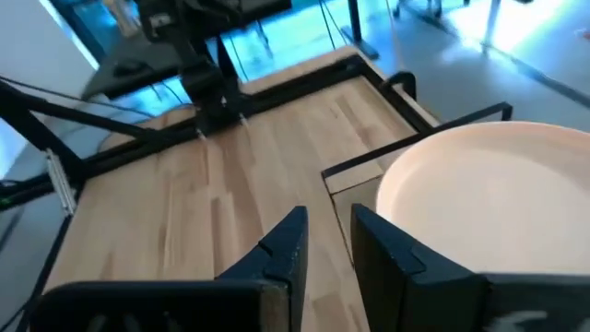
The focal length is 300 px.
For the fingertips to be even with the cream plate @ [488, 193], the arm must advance 5.4 inches.
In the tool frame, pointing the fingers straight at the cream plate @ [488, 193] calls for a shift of 5.9 inches right and 2.2 inches down.
